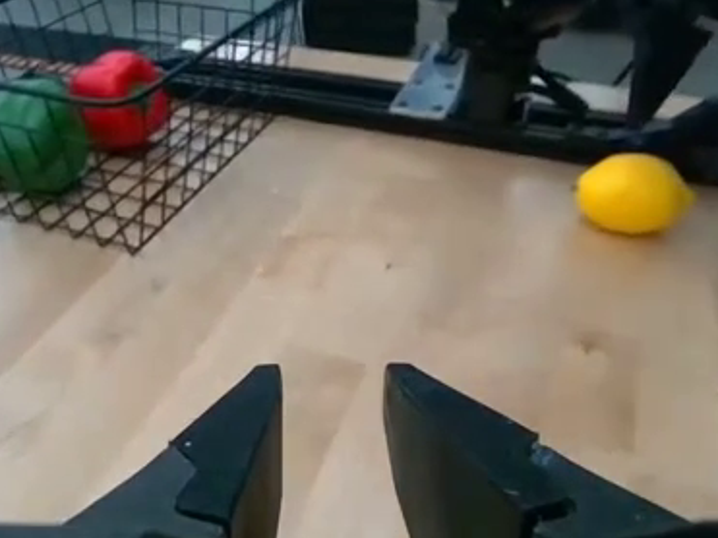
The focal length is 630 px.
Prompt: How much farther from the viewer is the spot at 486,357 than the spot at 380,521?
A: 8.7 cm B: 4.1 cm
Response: A

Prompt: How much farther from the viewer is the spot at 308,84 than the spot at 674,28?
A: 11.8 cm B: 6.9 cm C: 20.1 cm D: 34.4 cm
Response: C

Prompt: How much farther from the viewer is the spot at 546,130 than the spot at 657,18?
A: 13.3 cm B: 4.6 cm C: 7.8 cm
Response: A

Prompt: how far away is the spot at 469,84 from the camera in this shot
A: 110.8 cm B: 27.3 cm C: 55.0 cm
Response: C

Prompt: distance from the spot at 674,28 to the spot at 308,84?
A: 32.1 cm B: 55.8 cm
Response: A

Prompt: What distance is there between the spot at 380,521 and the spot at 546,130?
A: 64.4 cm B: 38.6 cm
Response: B

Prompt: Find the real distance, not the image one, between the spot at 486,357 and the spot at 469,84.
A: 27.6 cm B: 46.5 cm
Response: A

